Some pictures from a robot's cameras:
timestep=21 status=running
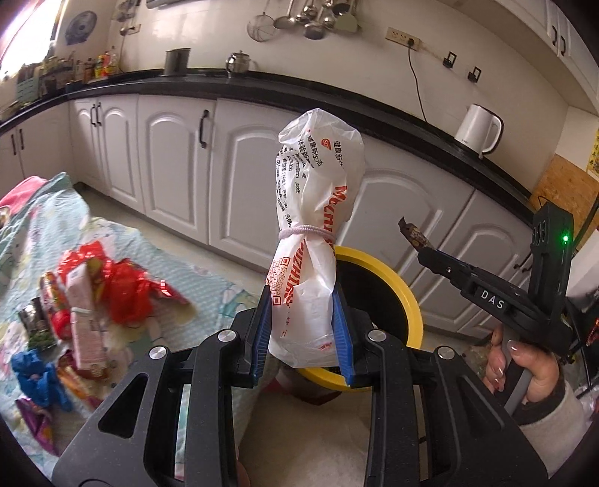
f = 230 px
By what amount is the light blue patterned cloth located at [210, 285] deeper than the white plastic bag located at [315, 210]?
About 134 mm.
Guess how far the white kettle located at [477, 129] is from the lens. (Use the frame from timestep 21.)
About 670 mm.
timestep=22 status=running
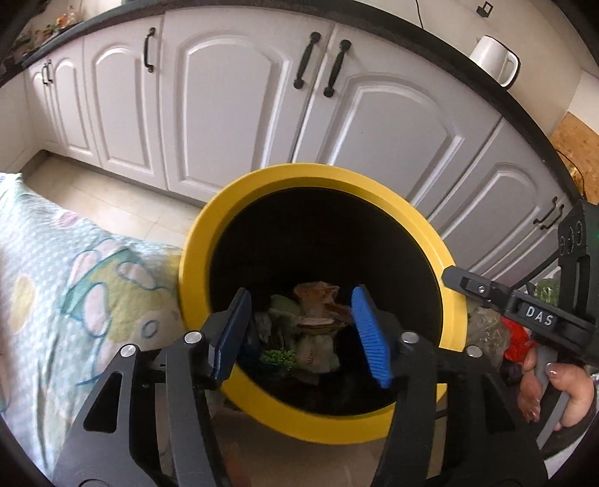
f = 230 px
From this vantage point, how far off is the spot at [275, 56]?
About 351 mm.
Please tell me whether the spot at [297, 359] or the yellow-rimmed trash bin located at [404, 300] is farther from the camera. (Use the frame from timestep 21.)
The yellow-rimmed trash bin located at [404, 300].
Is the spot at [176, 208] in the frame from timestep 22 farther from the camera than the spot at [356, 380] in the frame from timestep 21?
Yes.
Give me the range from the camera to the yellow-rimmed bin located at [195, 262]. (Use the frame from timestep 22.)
About 155 mm.
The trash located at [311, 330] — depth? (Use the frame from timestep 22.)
About 335 mm.
